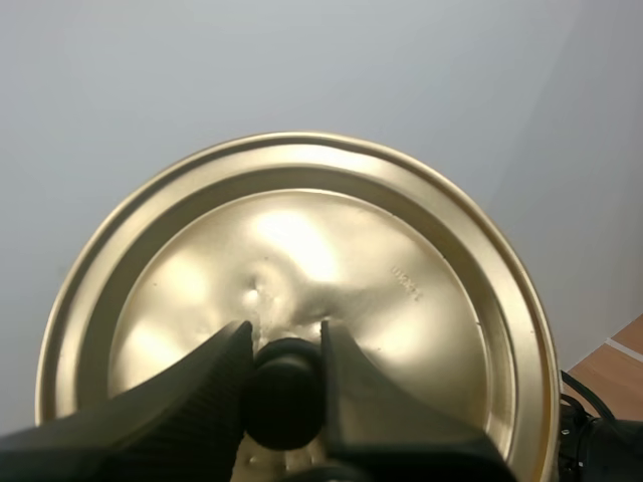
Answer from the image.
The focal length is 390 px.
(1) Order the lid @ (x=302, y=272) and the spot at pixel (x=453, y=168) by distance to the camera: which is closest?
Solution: The lid @ (x=302, y=272).
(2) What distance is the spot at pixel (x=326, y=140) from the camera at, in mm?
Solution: Approximately 137 mm.
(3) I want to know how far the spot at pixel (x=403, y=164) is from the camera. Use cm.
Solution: Approximately 13.6 cm.
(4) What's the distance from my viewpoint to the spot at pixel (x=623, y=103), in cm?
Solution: Approximately 52.1 cm.
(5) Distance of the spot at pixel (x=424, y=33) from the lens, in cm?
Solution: Approximately 40.8 cm.
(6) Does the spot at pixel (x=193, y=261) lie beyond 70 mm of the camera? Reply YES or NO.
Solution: YES.
